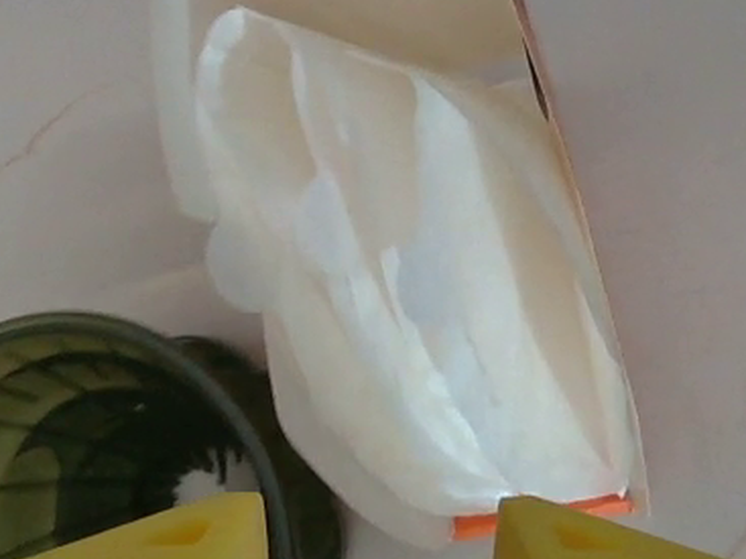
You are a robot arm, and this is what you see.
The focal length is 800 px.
Is 'go left' good advice for getting the gripper to the dark dripper seen at x=29, y=452, judging by the camera view?
[A] no
[B] yes
-> [B] yes
Reading the photo left to right like a line of English text, do you come to the dark dripper seen at x=29, y=452 after or before the photo's centre?
[A] before
[B] after
-> [A] before
